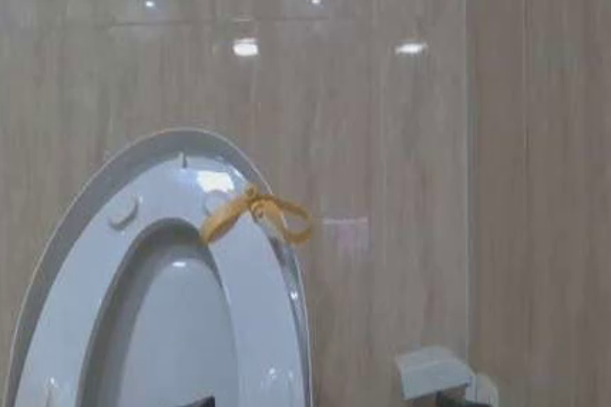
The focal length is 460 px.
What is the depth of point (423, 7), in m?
0.897
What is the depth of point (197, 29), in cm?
90.6
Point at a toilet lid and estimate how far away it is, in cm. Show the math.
Location: (145, 319)
Opposite edges: (11, 368), (308, 358)
Span in pixels = sqrt((308 - 11)**2 + (368 - 358)**2) = 297 px
Physical span ~ 38.5 cm
Depth = focal length * physical span / span in pixels = 460 * 38.5 / 297 = 59.6 cm
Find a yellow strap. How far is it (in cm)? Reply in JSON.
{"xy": [264, 205], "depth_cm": 61.1}
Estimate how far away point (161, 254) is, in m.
0.650
